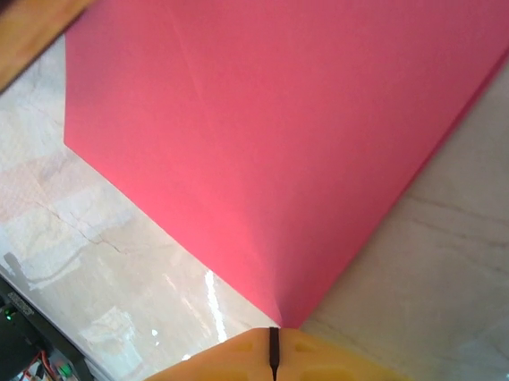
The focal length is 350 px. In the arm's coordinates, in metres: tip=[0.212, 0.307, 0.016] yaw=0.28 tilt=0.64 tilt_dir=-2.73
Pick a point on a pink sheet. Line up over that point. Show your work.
Pink sheet: pixel (267, 126)
Going straight down, the gripper lands at: (289, 330)
Gap right in the image ~ -0.004 m
Gap up in the image ~ 0.057 m
Image right, in the arm's axes = (cos(yaw), sin(yaw)) = (cos(0.28), sin(0.28)) = (0.961, 0.276)
Image up, in the arm's axes = (-sin(yaw), cos(yaw)) = (-0.276, 0.961)
Move = gap right * image right + gap up * image up = -0.004 * (0.961, 0.276) + 0.057 * (-0.276, 0.961) = (-0.020, 0.054) m
Target = tip + move = (0.212, 0.307) + (-0.020, 0.054) = (0.192, 0.361) m
Distance to move = sqrt((-0.020)**2 + 0.054**2) = 0.058 m
Lined up to begin with (within 0.02 m)? 0.058 >= 0.02, so no
